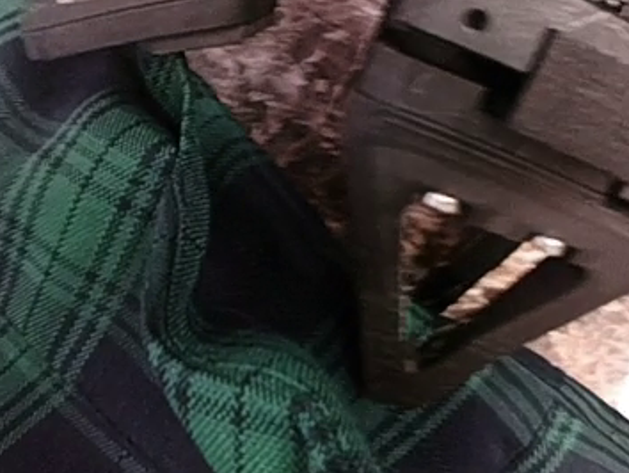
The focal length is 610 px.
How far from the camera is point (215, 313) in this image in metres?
0.151

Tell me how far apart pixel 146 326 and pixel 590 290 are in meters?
0.100

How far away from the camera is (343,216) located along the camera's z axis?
0.185 meters

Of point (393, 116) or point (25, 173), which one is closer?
point (393, 116)

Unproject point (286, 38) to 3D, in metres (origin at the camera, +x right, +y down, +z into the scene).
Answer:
(-0.010, -0.068, 0.203)

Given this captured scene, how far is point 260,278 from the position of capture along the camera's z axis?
0.514 ft

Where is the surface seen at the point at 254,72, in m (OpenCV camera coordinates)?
(-0.021, -0.055, 0.201)

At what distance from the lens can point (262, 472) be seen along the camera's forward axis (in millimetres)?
122

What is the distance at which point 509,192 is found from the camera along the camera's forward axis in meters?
0.097

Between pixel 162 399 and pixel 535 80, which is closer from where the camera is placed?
pixel 535 80

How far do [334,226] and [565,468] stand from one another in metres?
0.097

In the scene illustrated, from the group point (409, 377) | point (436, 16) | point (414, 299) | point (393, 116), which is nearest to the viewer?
point (436, 16)

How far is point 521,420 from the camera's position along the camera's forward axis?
146 mm

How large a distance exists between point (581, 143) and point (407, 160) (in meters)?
0.030

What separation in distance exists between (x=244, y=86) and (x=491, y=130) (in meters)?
0.124

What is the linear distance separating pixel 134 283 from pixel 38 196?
0.132ft

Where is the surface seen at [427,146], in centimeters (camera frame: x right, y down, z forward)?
(1.8, -1.5, 9.6)

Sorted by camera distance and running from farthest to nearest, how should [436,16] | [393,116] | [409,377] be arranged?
[409,377], [393,116], [436,16]

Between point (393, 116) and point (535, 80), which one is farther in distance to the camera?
point (393, 116)

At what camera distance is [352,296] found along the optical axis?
15.7cm

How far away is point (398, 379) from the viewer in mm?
139

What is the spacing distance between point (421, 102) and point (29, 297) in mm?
129

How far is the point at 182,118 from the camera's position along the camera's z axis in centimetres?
16.7
